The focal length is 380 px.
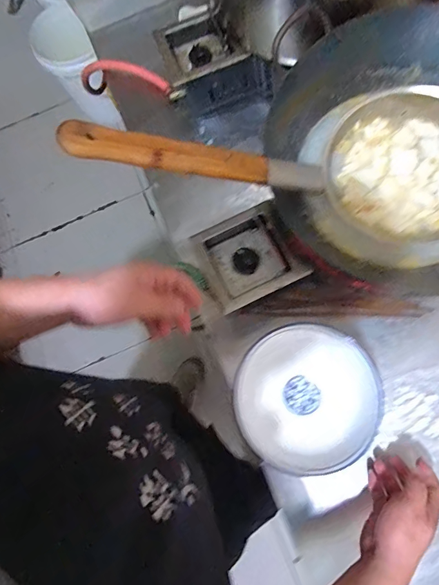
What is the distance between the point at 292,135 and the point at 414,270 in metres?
0.26

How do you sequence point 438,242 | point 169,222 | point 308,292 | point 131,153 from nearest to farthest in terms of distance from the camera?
point 131,153 < point 438,242 < point 308,292 < point 169,222

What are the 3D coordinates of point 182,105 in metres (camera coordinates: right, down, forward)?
(-0.074, -0.386, 0.772)

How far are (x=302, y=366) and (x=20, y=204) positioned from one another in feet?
5.14

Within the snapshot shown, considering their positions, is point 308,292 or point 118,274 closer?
point 118,274

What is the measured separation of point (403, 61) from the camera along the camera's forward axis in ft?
1.76

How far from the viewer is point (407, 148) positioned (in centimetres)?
53.2

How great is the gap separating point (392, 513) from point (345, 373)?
0.20 metres

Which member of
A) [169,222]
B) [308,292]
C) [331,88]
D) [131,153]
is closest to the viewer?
[131,153]

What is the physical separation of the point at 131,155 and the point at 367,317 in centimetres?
45.4

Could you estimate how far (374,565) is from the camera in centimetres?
41.5

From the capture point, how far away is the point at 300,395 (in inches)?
23.56

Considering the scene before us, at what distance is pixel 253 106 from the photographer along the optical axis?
2.481 ft

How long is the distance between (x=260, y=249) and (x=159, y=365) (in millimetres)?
897

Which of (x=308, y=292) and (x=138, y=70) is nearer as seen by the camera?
(x=308, y=292)

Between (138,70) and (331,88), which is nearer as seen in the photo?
(331,88)

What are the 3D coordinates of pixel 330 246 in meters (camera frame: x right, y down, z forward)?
(0.155, -0.066, 0.519)

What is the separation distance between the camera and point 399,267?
0.49 meters

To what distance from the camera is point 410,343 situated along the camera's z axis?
61.3cm

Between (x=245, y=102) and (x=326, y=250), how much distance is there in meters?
0.41

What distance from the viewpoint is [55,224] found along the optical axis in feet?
5.46

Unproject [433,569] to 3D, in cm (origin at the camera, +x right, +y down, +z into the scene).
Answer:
(30.5, 39.2, 53.9)

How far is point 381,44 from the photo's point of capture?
52.5 centimetres
